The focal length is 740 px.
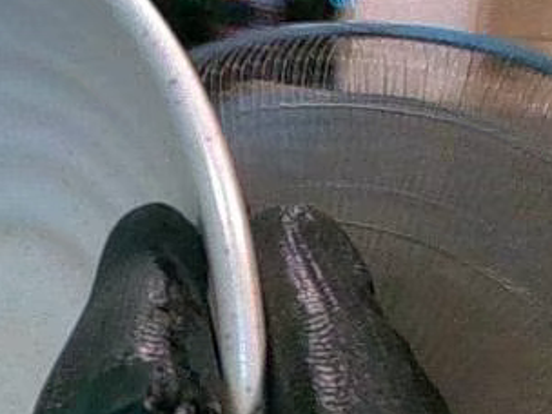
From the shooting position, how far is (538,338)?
272mm

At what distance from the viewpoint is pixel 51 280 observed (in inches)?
4.85

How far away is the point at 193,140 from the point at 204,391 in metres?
0.03

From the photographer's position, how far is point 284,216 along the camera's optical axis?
0.08m

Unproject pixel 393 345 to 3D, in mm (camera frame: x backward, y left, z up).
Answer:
(-70, -10, -13)

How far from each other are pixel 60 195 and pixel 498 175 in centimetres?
20.6

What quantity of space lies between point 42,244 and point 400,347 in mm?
76

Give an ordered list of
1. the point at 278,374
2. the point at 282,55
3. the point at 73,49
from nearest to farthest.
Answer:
the point at 278,374 < the point at 73,49 < the point at 282,55

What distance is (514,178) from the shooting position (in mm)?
289

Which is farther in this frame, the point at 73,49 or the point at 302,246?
the point at 73,49

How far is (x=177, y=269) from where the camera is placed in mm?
73

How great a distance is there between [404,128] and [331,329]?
0.825ft

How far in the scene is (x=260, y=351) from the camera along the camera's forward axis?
0.07 metres

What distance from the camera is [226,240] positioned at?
7.3cm

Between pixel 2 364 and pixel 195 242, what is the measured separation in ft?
0.21

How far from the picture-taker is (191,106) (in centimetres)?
7.9

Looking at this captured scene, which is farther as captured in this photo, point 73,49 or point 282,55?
point 282,55

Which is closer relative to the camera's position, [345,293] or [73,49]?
[345,293]

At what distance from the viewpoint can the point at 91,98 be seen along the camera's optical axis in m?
0.11

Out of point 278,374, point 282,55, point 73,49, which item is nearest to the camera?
point 278,374

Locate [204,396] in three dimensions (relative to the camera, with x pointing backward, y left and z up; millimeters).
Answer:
(-63, 6, -16)

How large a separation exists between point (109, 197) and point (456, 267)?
204mm

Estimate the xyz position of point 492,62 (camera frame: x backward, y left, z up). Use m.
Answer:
(-0.299, -0.083, 0.056)
